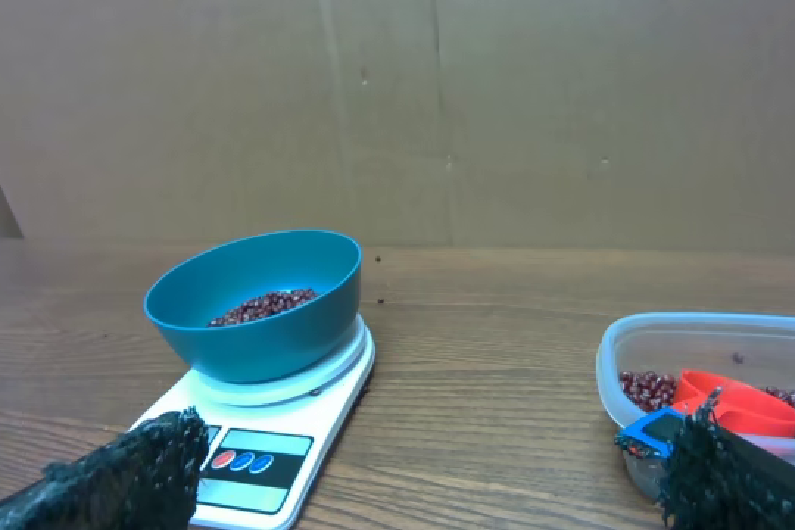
Query: Width across the bowl at (251, 352), please.
(A) 0.138 m
(B) 0.075 m
Result: (A)
Query: Find the distance between the red plastic scoop at (751, 412) and the scale at (274, 420).
(A) 0.306 m
(B) 0.148 m
Result: (A)
Query: How far is the bowl at (251, 352) from me, looking through this camera?
(A) 0.509 m
(B) 0.323 m
Result: (B)
Query: So which is further, the scale or the red plastic scoop?
(A) the red plastic scoop
(B) the scale
Result: (B)
